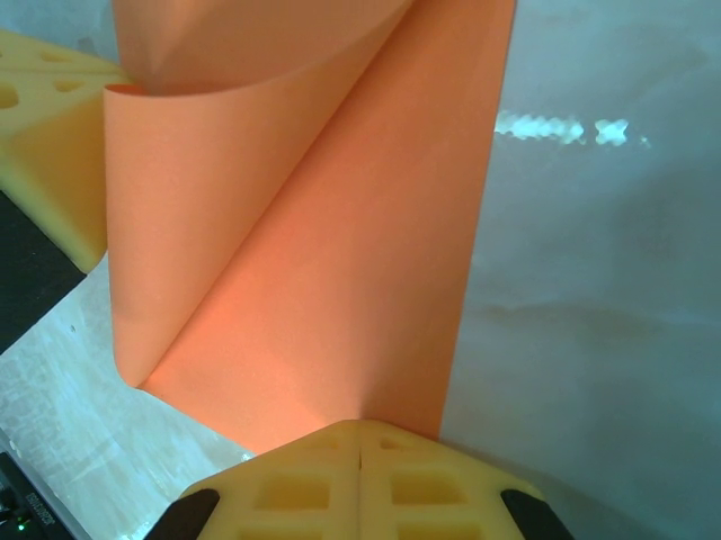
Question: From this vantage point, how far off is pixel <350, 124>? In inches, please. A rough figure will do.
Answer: 3 in.

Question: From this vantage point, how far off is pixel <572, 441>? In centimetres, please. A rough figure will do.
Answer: 6 cm.

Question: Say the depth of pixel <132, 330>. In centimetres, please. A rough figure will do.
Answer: 10 cm.

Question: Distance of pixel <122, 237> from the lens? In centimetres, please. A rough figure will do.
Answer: 8 cm.

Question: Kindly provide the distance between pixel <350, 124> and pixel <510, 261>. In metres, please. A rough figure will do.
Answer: 0.03 m.

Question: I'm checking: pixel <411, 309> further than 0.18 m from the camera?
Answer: No.

